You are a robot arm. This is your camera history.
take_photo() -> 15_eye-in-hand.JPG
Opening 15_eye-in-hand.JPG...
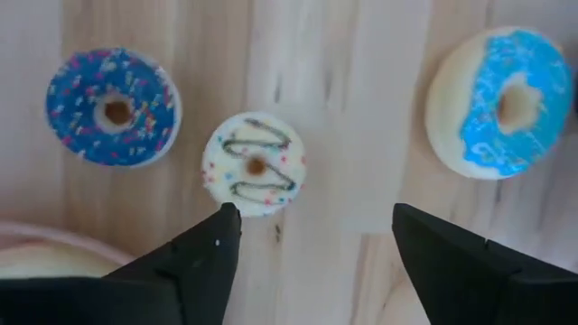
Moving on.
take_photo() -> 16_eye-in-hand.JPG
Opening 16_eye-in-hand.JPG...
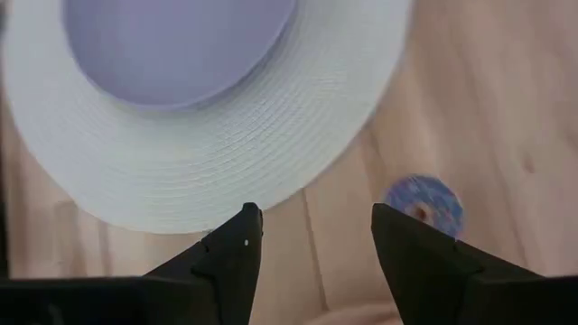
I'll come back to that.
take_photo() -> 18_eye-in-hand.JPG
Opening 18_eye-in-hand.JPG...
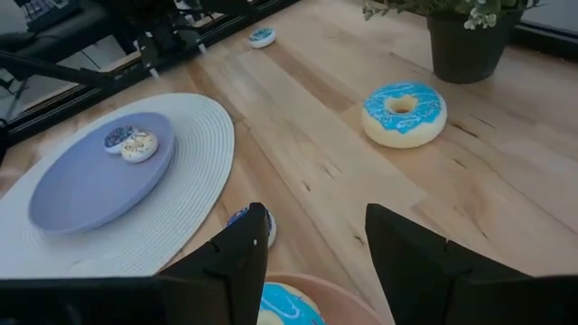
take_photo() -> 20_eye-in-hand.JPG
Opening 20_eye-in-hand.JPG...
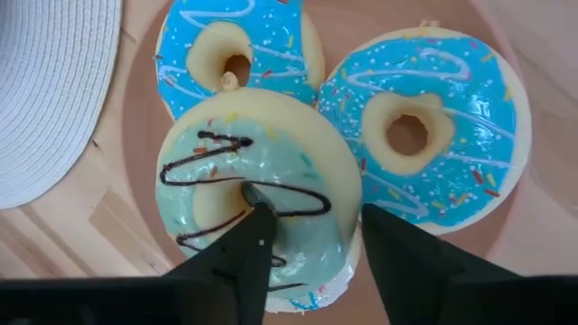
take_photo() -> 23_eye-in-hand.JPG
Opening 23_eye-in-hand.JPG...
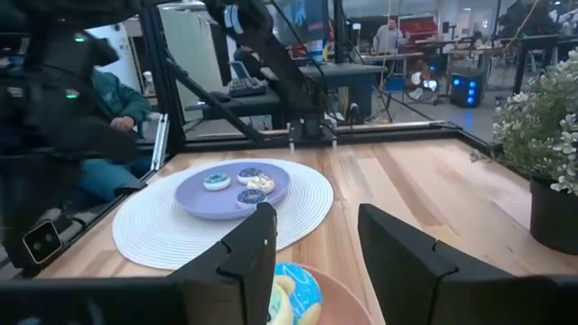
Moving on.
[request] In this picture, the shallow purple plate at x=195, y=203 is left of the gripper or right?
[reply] left
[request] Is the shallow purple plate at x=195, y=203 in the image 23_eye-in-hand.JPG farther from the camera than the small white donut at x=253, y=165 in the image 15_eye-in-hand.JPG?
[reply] yes
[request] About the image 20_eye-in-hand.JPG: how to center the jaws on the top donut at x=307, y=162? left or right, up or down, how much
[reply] left: 0.005 m / up: 0.024 m
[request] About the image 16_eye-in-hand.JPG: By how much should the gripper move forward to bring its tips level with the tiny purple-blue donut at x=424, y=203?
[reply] approximately 0.058 m
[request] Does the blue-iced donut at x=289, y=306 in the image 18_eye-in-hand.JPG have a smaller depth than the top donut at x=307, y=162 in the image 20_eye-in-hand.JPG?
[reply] no
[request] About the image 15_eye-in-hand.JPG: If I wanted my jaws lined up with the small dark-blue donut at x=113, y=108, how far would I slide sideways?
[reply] left: 0.082 m
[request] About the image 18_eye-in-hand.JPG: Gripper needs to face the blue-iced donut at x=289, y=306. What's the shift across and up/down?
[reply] left: 0.011 m / down: 0.096 m
